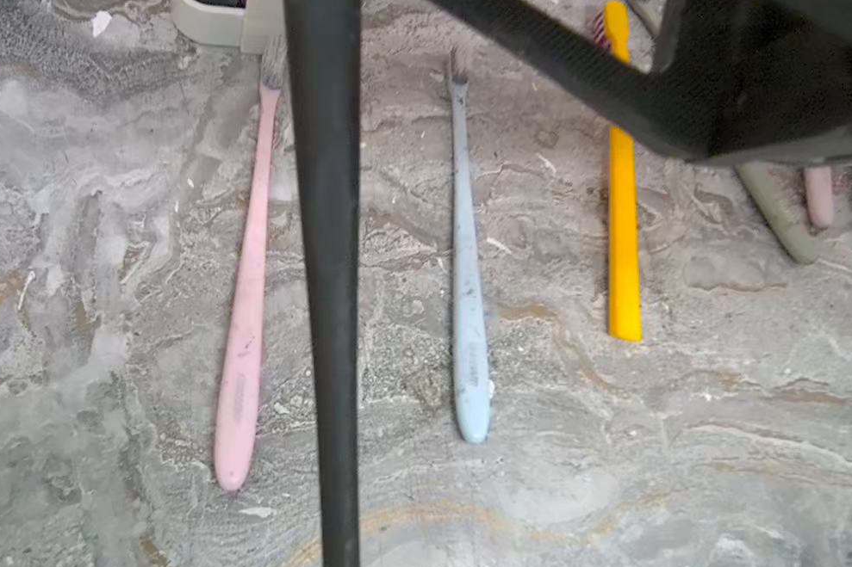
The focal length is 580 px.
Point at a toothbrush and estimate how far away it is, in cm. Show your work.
Pixel: (471, 364)
Opposite edges: (455, 49), (475, 443)
Size in pixels = sqrt((475 - 455)**2 + (443 - 49)**2) = 395 px
Physical size ~ 18.1 cm
Depth = focal length * physical size / size in pixels = 580 * 18.1 / 395 = 26.6 cm
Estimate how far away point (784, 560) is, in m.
0.275
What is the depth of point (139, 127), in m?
0.245
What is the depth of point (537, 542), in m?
0.246
